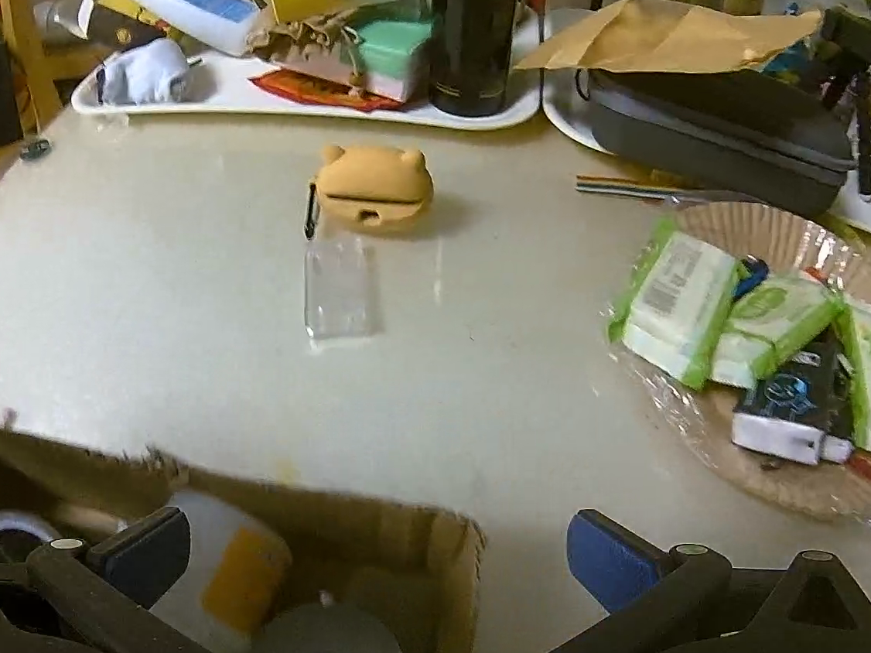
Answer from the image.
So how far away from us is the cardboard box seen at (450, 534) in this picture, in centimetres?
18.9 centimetres

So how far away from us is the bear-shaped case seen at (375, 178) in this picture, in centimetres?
31.8 centimetres

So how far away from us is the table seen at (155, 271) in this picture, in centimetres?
34.7 centimetres

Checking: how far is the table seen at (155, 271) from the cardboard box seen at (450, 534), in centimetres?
25.9 centimetres

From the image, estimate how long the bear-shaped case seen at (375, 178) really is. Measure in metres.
0.070 metres

